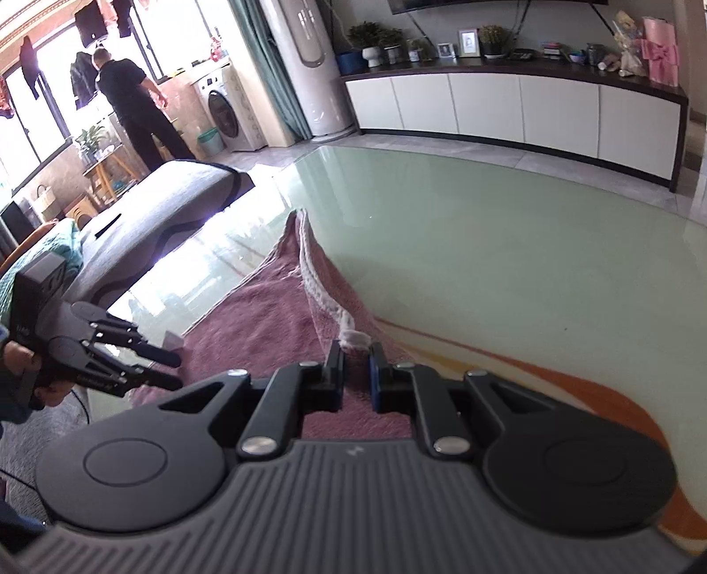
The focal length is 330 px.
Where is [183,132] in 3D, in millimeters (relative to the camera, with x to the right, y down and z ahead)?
(-1816, -1498, 2864)

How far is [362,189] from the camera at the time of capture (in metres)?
0.502

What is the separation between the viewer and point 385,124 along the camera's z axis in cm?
185.1

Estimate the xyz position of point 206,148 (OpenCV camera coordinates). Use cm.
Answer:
(-153.7, -129.5, 292.4)

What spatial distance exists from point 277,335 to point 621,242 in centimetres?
38.2

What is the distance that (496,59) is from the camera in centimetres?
123.6

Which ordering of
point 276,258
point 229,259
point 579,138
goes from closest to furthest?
point 276,258, point 229,259, point 579,138

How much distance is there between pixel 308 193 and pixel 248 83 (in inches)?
84.13

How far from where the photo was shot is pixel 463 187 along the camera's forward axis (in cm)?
42.4

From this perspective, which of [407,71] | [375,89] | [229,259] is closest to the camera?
[229,259]

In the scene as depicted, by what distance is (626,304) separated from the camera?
0.220m

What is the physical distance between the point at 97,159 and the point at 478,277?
3.090 m

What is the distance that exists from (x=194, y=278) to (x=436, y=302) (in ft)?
1.201

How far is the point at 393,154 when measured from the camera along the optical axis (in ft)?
1.849

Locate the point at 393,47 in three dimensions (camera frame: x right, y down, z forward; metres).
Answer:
(0.225, -1.372, 1.630)

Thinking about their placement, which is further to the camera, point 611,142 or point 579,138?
point 579,138

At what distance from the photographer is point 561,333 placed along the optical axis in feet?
0.755

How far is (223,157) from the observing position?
2.826 m

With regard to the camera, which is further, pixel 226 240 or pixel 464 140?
pixel 464 140

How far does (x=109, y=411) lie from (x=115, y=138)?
3.060 meters

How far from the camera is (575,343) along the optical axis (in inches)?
8.61

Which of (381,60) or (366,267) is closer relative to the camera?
(366,267)

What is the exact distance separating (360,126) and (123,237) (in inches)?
64.01
